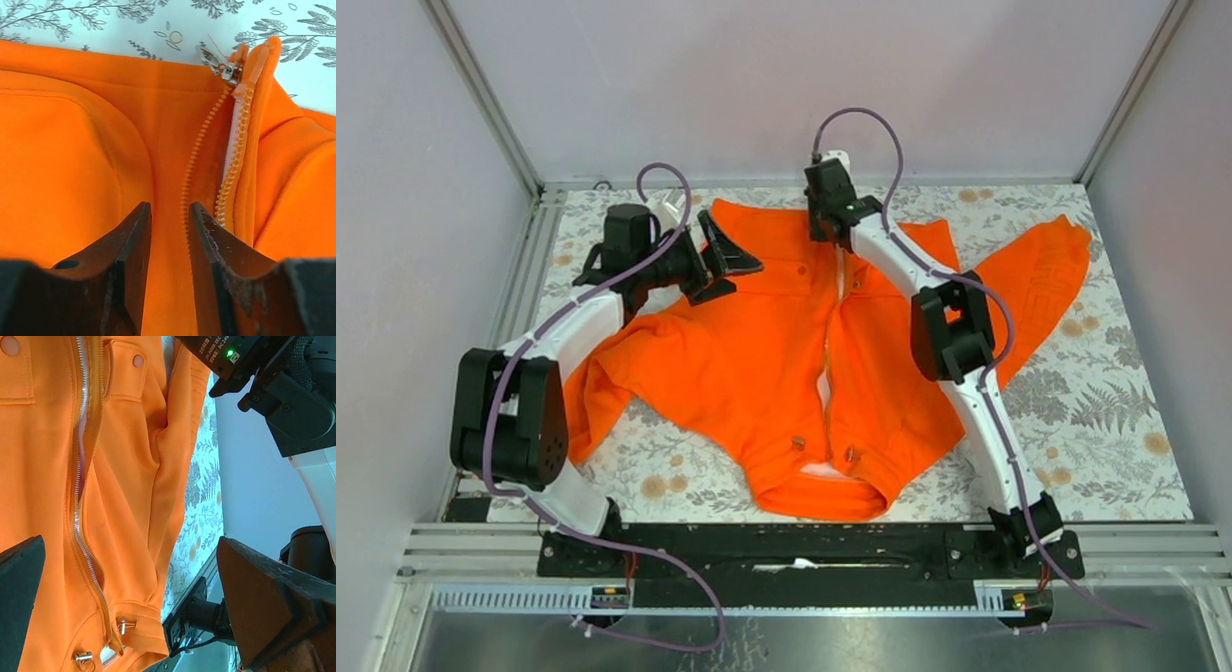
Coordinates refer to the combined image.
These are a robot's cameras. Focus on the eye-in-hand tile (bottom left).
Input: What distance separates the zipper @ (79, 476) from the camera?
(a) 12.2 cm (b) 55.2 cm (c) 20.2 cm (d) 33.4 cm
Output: d
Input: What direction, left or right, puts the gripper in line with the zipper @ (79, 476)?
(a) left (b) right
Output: a
